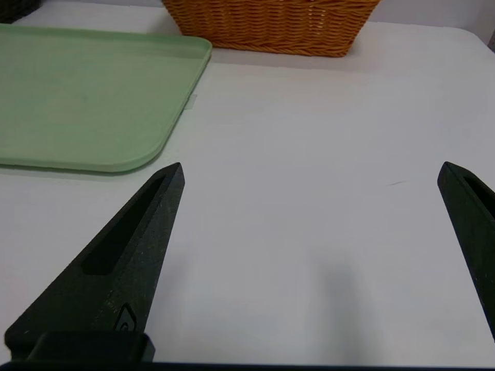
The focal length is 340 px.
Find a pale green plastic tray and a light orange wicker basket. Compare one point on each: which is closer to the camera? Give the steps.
Pale green plastic tray: pixel (68, 97), depth ≈ 34.3 cm
Light orange wicker basket: pixel (309, 27), depth ≈ 41.5 cm
Compare the depths: 34.3 < 41.5
Answer: pale green plastic tray
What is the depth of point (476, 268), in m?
0.093
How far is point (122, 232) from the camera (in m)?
0.086
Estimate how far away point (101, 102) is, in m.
0.339
